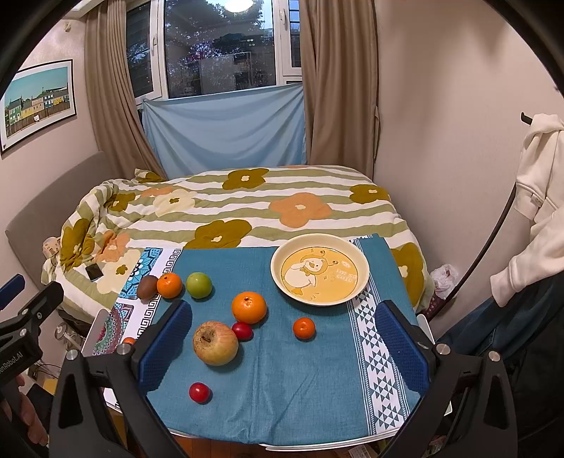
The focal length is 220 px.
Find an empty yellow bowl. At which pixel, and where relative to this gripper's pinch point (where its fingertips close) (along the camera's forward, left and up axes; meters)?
(320, 274), offset (0.314, -0.075, -0.034)

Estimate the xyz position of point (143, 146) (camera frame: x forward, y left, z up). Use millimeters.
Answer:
(1356, 1130, 755)

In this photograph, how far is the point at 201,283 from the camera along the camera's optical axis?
15.44 inches

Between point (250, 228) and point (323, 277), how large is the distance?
0.52 metres

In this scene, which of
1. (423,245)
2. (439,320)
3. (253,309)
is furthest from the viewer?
(423,245)

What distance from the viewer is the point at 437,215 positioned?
2.732ft

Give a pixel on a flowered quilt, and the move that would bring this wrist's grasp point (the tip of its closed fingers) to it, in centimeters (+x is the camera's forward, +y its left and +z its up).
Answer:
[246, 204], offset (91.3, 18.4, 21.3)

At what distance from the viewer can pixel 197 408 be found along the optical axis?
0.769ft

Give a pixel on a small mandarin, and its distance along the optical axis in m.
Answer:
(304,327), 0.325 m

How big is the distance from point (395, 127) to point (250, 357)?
1364mm

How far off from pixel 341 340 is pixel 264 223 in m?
0.65

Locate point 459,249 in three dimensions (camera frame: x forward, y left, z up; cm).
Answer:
(68.7, -73.6, -4.0)

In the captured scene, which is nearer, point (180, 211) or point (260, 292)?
point (260, 292)

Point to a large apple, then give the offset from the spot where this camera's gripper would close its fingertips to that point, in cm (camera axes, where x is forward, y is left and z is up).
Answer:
[215,342], offset (14.7, 10.0, -11.1)

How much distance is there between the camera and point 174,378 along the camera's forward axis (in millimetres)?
271

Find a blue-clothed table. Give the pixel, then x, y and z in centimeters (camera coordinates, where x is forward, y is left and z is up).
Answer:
[317, 404], at (24.5, -4.9, -23.9)

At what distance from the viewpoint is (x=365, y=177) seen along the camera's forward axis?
128.6 centimetres

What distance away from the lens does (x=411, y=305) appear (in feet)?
1.15

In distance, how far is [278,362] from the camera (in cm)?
30.5

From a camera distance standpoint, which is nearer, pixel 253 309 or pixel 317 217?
pixel 253 309

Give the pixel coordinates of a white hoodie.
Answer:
(539, 197)

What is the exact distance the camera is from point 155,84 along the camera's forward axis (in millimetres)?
1124

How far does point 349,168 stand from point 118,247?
59.45 inches
